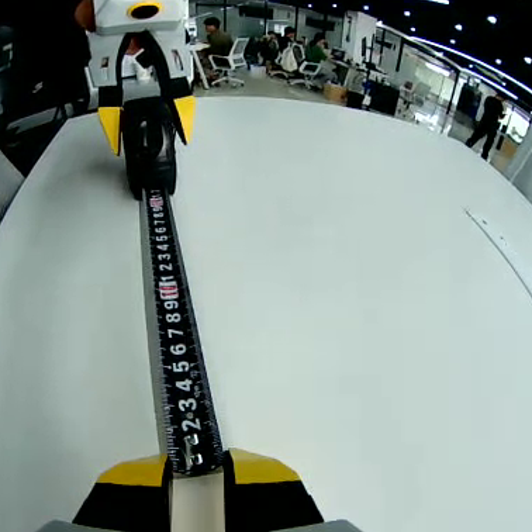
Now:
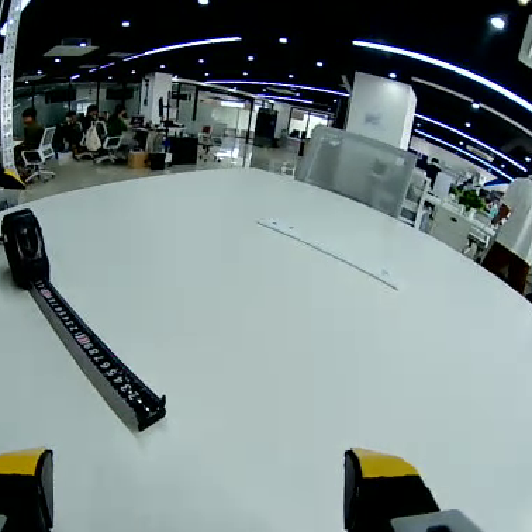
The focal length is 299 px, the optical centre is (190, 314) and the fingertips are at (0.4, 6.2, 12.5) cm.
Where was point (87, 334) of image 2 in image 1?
[180, 283]
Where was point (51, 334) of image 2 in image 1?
[138, 267]
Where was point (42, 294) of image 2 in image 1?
[151, 210]
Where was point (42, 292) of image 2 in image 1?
[153, 206]
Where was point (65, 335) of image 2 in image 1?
[148, 276]
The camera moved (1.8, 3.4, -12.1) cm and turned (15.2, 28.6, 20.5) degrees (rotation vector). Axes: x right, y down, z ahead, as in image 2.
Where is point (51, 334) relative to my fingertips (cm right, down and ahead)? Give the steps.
In image 1: (138, 267)
Lens distortion: too large to triangulate
Estimated depth ≈ 27.3 cm
Right of the camera ≈ -13.8 cm
Down from the camera ≈ 2.0 cm
Offset = (right, down, depth) - fingertips = (-13.8, 2.0, 27.3) - (0.4, 6.2, 12.5) = (-14.2, -4.2, 14.8) cm
Between the fingers? no
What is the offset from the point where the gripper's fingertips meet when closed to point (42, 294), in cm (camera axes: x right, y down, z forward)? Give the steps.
In image 1: (151, 210)
Lens distortion: too large to triangulate
Estimated depth ≈ 30.5 cm
Right of the camera ≈ -16.6 cm
Down from the camera ≈ -2.2 cm
Offset = (right, down, depth) - fingertips = (-16.6, -2.2, 30.5) - (0.4, 6.2, 12.5) = (-17.0, -8.4, 18.0) cm
Between the fingers? no
